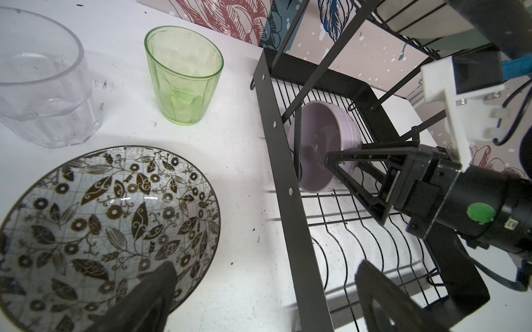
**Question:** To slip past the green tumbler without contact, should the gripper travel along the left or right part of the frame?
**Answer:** right

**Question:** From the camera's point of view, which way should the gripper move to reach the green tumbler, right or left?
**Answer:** left

